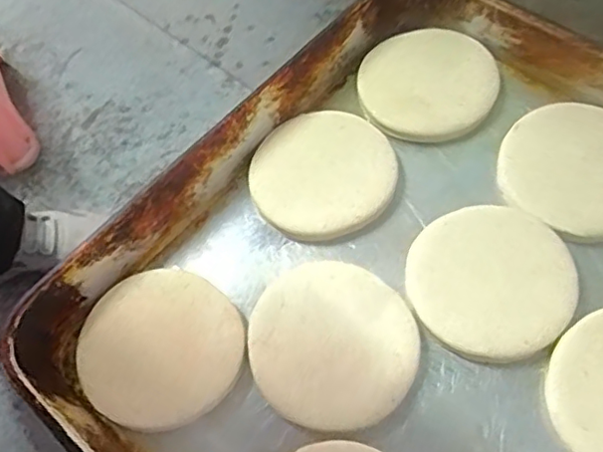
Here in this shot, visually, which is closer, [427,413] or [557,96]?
[427,413]

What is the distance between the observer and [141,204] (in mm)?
392

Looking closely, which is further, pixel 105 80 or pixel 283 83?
pixel 105 80

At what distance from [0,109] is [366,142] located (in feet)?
2.81

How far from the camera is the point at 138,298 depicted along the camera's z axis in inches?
15.09

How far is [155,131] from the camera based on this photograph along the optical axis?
112.2cm

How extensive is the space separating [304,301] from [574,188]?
0.20 m

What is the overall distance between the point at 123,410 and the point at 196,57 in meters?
0.98

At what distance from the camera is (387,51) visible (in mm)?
470

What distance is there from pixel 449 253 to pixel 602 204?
0.359 feet

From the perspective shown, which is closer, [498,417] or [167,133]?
[498,417]

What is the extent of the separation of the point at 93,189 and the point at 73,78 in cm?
29.1

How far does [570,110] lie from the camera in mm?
446

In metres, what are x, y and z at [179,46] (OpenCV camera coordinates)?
(-0.247, -0.364, 1.239)

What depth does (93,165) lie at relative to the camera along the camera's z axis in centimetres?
108.6

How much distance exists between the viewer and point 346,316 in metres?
0.36

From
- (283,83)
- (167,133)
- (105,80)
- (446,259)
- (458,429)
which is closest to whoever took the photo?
(458,429)

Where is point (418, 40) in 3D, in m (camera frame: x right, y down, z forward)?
(0.092, -0.146, 0.482)

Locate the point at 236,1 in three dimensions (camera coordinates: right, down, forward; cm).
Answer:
(-14.0, -48.2, 131.4)

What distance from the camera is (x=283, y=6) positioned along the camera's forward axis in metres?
1.29

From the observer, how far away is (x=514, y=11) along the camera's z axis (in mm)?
453

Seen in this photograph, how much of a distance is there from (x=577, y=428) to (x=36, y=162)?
1033 millimetres

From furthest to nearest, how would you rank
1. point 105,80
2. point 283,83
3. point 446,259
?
1. point 105,80
2. point 283,83
3. point 446,259
